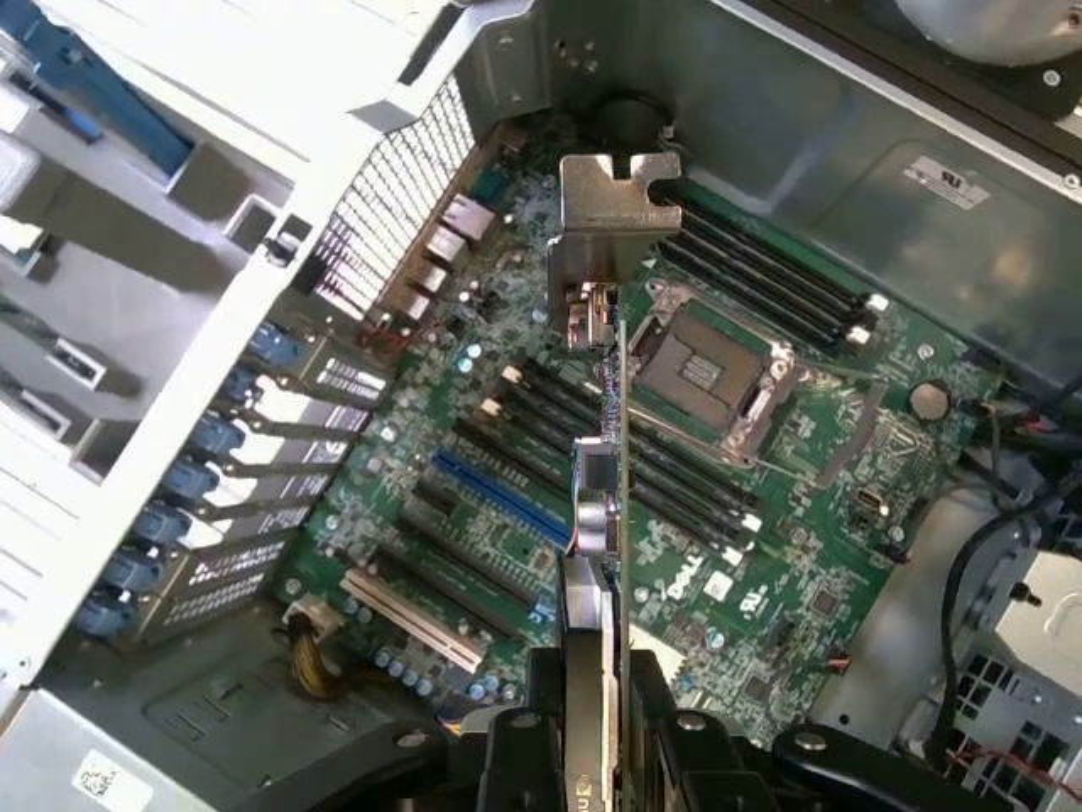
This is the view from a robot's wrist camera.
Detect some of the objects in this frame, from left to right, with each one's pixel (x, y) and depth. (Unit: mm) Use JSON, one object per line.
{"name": "black cable", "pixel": [609, 97], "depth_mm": 340}
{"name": "black cable", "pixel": [969, 462], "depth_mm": 357}
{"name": "black cable", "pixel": [1052, 405], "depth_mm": 315}
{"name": "black cable", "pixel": [1052, 444], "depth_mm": 348}

